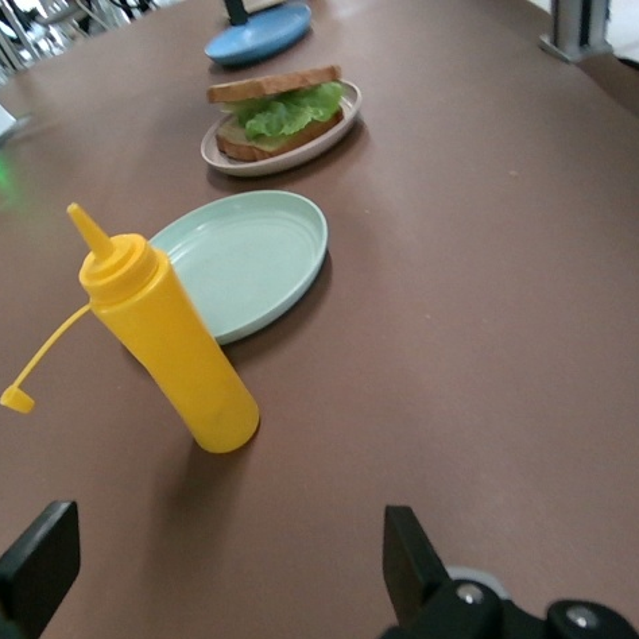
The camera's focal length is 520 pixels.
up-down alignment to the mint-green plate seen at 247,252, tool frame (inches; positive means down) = -4
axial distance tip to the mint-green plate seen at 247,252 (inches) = 13
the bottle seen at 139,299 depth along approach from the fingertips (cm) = 9
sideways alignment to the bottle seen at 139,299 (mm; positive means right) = -50
